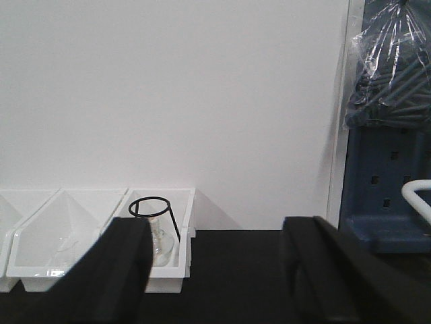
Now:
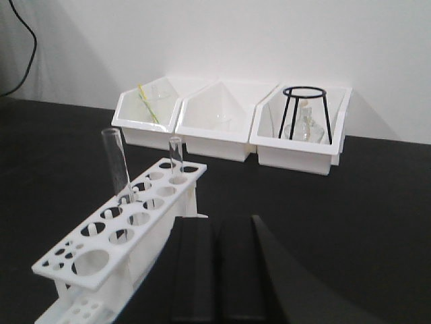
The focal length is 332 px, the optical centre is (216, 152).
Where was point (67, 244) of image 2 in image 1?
out of view
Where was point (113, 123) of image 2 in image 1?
out of view
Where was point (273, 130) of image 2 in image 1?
hidden
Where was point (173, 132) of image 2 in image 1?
[4, 276]
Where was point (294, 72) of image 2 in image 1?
[140, 178]
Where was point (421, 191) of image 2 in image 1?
[259, 294]
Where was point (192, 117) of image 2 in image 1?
[29, 249]
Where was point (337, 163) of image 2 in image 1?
[188, 276]
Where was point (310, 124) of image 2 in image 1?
[160, 236]
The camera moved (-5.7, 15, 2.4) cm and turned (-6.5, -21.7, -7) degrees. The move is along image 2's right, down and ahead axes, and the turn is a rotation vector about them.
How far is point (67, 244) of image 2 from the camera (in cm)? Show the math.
Same point in image 1: out of view, so can't triangulate
Depth ≈ 31.8 cm
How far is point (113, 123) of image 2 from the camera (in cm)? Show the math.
Same point in image 1: out of view, so can't triangulate
Depth ≈ 73.0 cm
